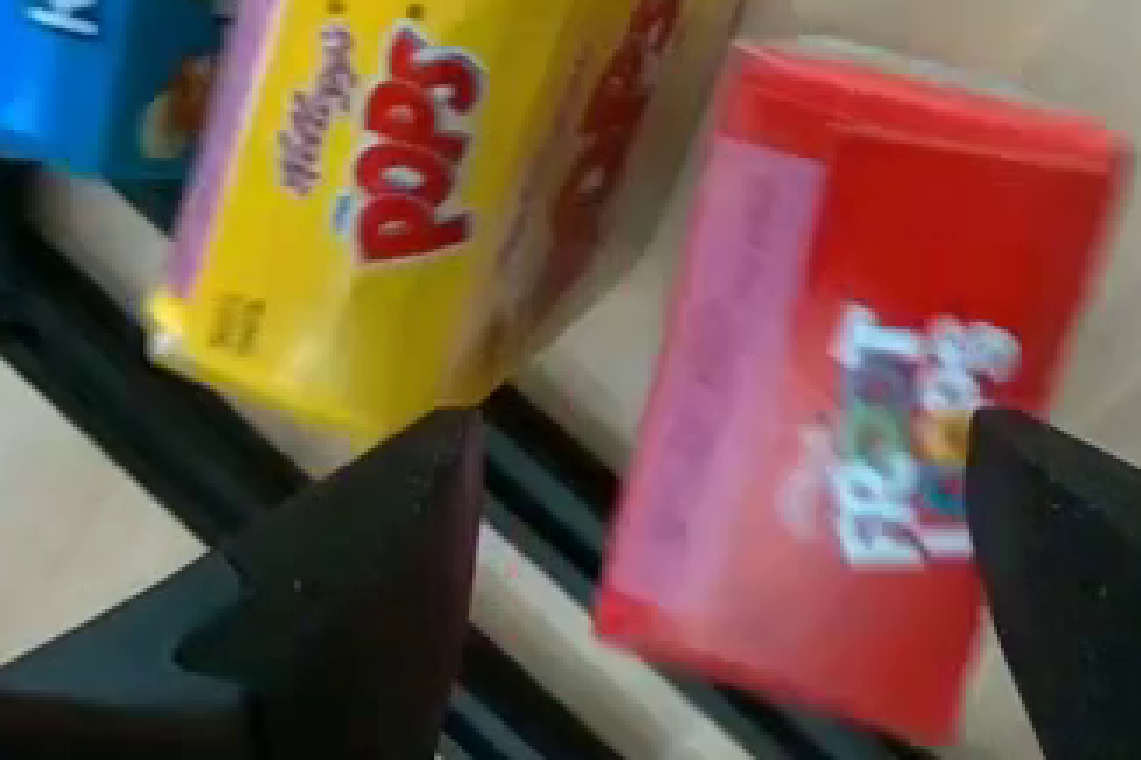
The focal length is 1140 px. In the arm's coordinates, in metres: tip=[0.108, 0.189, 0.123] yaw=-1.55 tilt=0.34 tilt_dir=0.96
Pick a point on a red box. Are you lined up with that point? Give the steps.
Red box: at (859, 432)
Where the gripper would land: (771, 422)
Offset right in the picture ≈ 0.010 m
Offset up in the picture ≈ 0.000 m
Picture right, in the arm's axes = (cos(yaw), sin(yaw)) = (cos(-1.55), sin(-1.55)) = (0.021, -1.000)
Picture up, in the arm's axes = (-sin(yaw), cos(yaw)) = (1.000, 0.021)
Move = offset right × picture right + offset up × picture up = 0.010 × (0.021, -1.000) + 0.000 × (1.000, 0.021) = (0.000, -0.010) m
New position = tip + move = (0.108, 0.189) + (0.000, -0.010) = (0.108, 0.179) m
Length of the move = √(0.000² + (-0.010)²) = 0.010 m
Lined up (within 0.02 m)? 0.010 < 0.02, so yes
